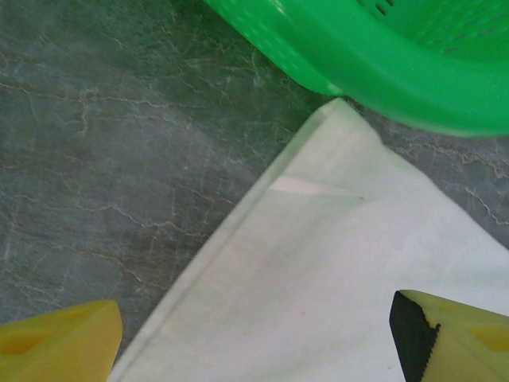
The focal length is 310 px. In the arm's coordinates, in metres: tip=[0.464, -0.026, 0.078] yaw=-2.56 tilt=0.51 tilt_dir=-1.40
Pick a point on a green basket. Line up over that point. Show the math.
Green basket: pixel (425, 63)
Spot straight below the gripper: (229, 264)
Offset right in the image ~ 0.037 m
Offset up in the image ~ 0.064 m
Image right, in the arm's axes = (cos(yaw), sin(yaw)) = (cos(-2.56), sin(-2.56)) = (-0.836, -0.549)
Image up, in the arm's axes = (-sin(yaw), cos(yaw)) = (0.549, -0.836)
Move = offset right * image right + offset up * image up = 0.037 * (-0.836, -0.549) + 0.064 * (0.549, -0.836) = (0.004, -0.074) m
New position = tip + move = (0.464, -0.026) + (0.004, -0.074) = (0.468, -0.100) m
Distance to move = sqrt(0.004**2 + (-0.074)**2) = 0.074 m
Lined up already (within 0.02 m)? 0.074 >= 0.02, so no
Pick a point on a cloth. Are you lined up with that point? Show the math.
Cloth: pixel (283, 298)
Spot straight below the gripper: (229, 264)
Offset right in the image ~ 0.027 m
Offset up in the image ~ -0.019 m
Image right, in the arm's axes = (cos(yaw), sin(yaw)) = (cos(-2.56), sin(-2.56)) = (-0.836, -0.549)
Image up, in the arm's axes = (-sin(yaw), cos(yaw)) = (0.549, -0.836)
Move = offset right * image right + offset up * image up = 0.027 * (-0.836, -0.549) + (-0.019) * (0.549, -0.836) = (-0.033, 0.001) m
New position = tip + move = (0.464, -0.026) + (-0.033, 0.001) = (0.431, -0.025) m
Distance to move = sqrt((-0.033)**2 + 0.001**2) = 0.033 m
Lined up (within 0.02 m)? 0.033 >= 0.02, so no
